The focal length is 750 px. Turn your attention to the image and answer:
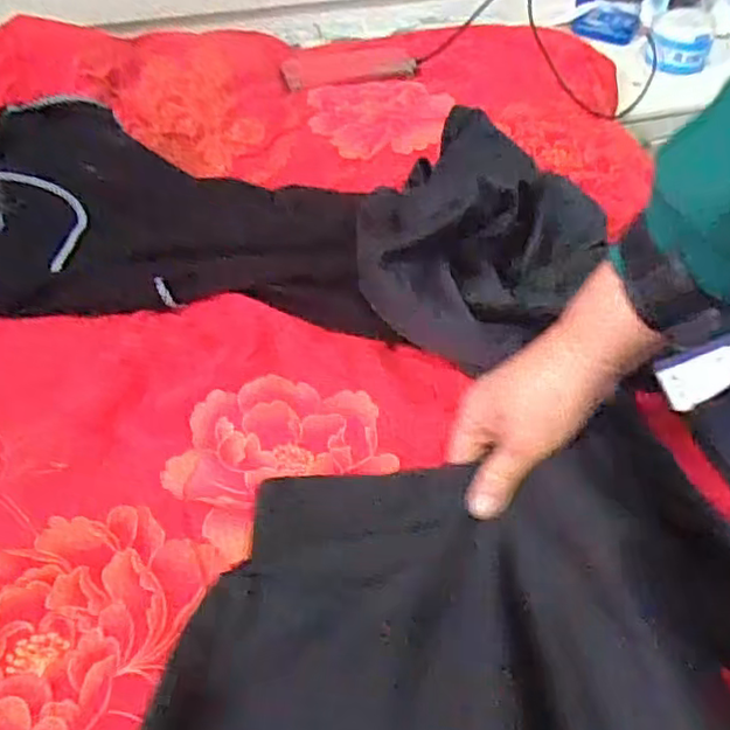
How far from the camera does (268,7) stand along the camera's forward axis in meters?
1.28

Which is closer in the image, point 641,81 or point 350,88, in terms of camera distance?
point 350,88

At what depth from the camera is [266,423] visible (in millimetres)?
602

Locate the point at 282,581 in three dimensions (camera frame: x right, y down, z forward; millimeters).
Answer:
(-54, 141, 483)

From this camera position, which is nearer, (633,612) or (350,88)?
(633,612)

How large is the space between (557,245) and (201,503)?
1.245ft

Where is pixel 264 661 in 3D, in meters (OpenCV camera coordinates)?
(-0.061, 0.180, 0.447)

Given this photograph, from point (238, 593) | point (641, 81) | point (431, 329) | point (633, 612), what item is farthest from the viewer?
point (641, 81)

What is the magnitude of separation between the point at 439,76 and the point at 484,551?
2.556 ft

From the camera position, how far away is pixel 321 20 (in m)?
1.29

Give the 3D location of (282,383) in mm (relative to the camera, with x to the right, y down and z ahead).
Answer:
(-68, 16, 623)

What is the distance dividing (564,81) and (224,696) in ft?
2.96

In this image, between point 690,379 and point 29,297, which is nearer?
point 690,379

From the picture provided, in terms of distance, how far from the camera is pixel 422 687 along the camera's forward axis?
0.42m

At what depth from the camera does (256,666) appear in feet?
1.46

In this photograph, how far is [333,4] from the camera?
51.01 inches

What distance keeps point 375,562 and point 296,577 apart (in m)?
0.05

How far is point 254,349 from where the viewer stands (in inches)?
25.60

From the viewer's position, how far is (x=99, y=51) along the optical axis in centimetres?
97.8

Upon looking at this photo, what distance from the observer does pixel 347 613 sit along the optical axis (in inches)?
18.35

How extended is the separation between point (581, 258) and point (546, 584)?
343 millimetres

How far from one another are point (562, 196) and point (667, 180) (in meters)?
0.30

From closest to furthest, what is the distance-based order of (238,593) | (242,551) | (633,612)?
(633,612), (238,593), (242,551)
